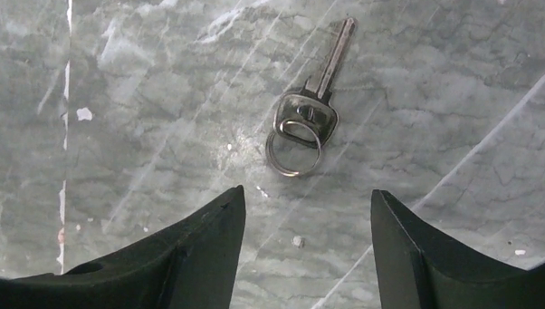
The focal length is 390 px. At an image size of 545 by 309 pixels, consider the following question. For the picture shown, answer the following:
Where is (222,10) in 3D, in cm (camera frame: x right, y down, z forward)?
(-1.9, -5.6, 15.5)

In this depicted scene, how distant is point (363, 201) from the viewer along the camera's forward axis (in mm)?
169

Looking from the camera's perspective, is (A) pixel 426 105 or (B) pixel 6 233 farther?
(B) pixel 6 233

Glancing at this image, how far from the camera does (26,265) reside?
227 mm

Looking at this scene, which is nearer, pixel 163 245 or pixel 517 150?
pixel 163 245

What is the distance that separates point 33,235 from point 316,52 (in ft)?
0.572

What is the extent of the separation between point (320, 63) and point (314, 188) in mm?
54

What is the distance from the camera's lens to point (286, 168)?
17.2cm

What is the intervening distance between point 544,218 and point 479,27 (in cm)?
8.5

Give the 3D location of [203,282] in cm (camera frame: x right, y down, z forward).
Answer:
(-1.7, 3.1, 10.0)

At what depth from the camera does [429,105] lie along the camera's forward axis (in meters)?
0.148

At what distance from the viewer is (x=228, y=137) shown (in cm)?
17.3

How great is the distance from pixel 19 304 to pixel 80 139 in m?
0.158

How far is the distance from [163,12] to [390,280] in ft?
0.429

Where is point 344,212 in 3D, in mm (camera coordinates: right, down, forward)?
(32, 26, 173)

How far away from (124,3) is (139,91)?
0.036m

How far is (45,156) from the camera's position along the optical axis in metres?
0.199

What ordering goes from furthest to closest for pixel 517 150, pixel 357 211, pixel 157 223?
1. pixel 157 223
2. pixel 357 211
3. pixel 517 150

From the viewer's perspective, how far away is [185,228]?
10.6cm

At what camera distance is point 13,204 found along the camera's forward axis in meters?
0.214

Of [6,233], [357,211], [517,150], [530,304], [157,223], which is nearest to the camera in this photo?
[530,304]

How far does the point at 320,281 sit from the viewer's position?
18.8 cm

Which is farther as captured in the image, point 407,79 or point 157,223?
point 157,223
